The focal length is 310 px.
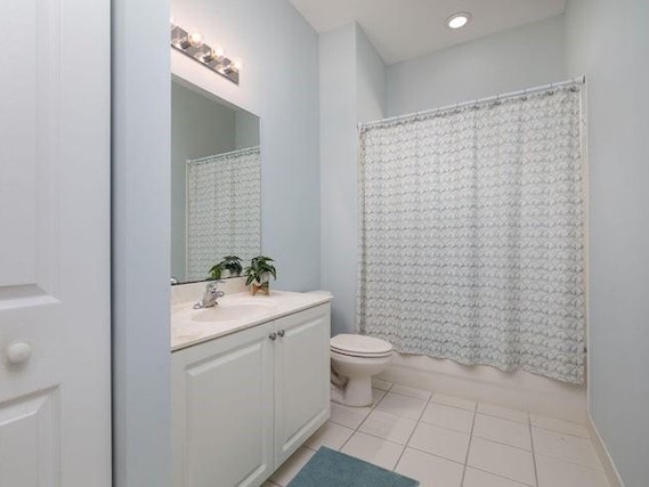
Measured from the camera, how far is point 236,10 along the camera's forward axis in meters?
1.86

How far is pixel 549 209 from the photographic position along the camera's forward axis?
199 centimetres

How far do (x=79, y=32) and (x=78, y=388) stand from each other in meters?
0.78

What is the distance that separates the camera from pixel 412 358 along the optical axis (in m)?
2.43

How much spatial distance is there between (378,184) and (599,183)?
1.31m

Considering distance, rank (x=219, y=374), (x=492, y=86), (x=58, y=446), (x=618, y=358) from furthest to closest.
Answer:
(x=492, y=86) > (x=618, y=358) > (x=219, y=374) > (x=58, y=446)

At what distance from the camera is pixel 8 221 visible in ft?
1.89

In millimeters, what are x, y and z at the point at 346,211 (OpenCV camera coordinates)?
(172, -261, 2586)

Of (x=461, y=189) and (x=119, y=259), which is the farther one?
(x=461, y=189)

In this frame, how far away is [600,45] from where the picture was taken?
1637mm

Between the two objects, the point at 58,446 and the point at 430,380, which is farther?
the point at 430,380

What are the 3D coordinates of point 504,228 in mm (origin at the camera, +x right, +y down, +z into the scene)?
(1178, -97, 2118)

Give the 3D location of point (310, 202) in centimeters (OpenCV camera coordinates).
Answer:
(-12, -33, 254)

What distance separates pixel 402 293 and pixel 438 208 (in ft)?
2.26

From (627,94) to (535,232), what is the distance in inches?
34.7

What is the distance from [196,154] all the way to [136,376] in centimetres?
126

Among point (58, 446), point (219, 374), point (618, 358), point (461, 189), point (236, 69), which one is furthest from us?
point (461, 189)

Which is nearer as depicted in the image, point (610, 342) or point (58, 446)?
point (58, 446)

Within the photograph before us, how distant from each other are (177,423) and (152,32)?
1.10 m

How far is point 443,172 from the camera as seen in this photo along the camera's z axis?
7.60 feet

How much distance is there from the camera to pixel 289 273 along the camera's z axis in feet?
7.38

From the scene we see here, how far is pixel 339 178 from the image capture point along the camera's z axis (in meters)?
2.62

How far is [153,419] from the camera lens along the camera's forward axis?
0.79m
